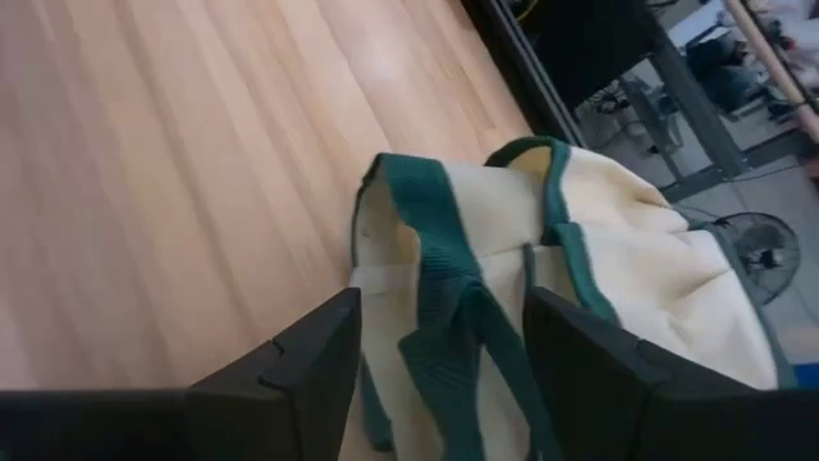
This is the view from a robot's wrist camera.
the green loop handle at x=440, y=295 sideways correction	left by 0.001 meters
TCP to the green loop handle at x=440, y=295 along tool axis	0.009 meters
